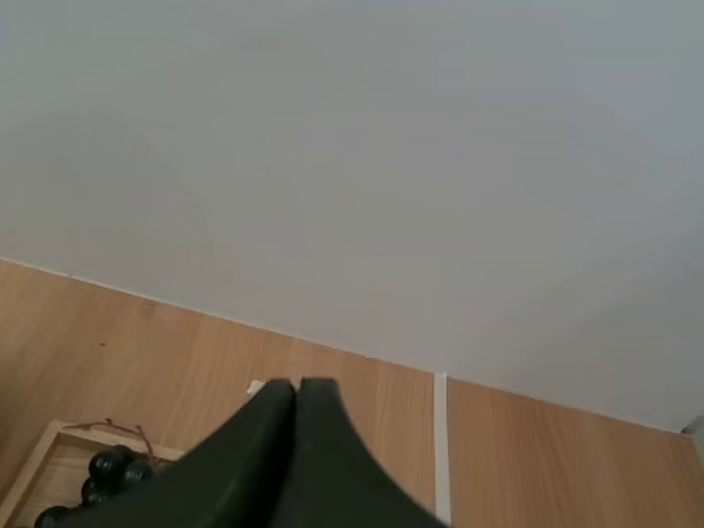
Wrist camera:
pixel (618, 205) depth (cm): 43.8
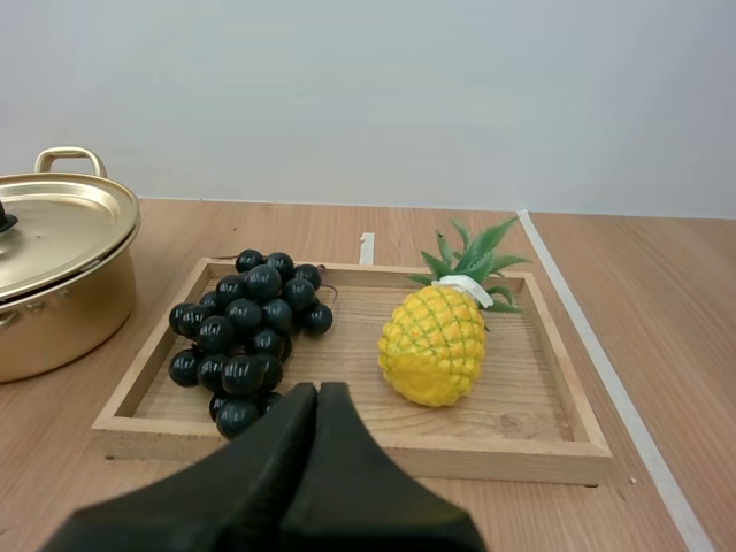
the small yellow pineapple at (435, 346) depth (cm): 22.6
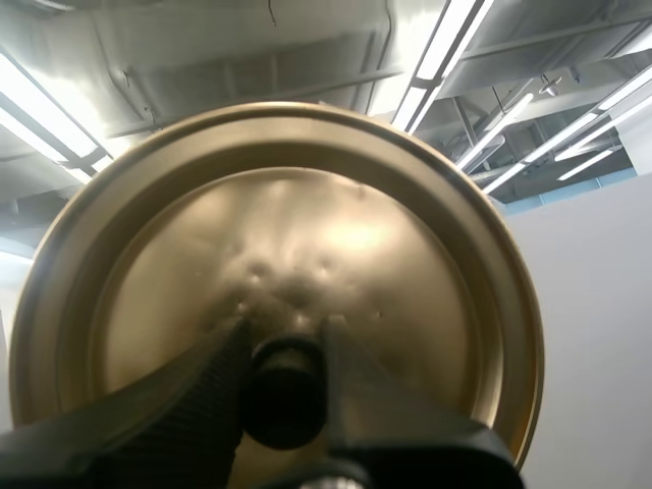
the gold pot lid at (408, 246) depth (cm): 14.7
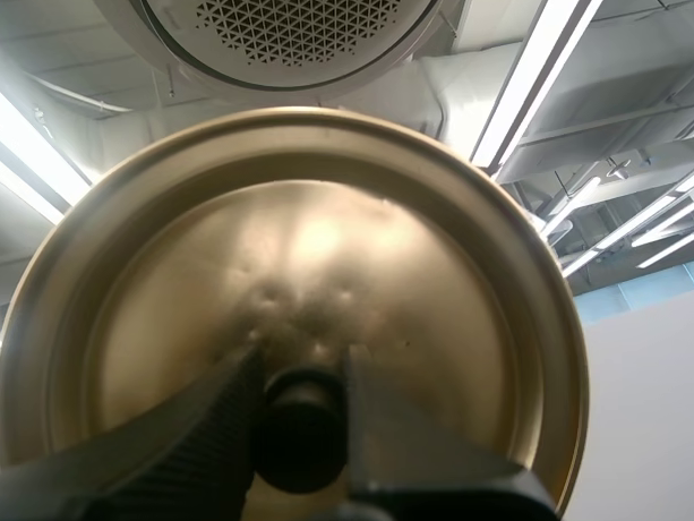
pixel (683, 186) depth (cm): 370.0
